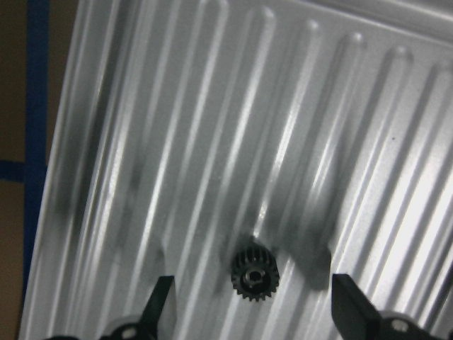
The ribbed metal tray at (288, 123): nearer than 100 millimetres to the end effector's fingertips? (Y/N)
Y.
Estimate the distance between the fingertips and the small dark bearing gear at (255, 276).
Distance is 0.016 metres.
